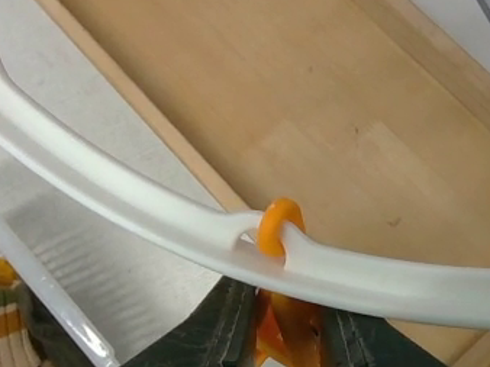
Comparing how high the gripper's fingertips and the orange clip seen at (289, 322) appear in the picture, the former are higher.
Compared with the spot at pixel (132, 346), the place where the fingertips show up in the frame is higher.
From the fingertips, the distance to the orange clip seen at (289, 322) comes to 3 cm.
